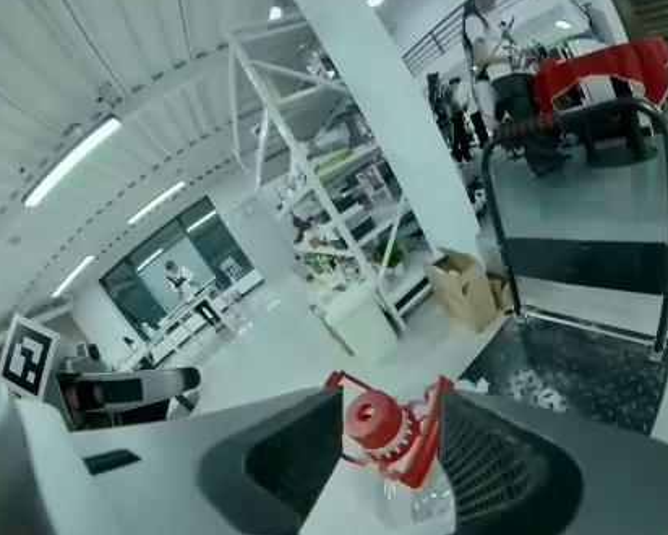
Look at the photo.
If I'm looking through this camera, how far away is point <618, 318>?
55 cm
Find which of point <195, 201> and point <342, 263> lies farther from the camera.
point <195, 201>
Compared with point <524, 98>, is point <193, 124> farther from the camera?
yes
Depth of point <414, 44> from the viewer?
556 cm
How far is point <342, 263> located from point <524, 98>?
221 cm
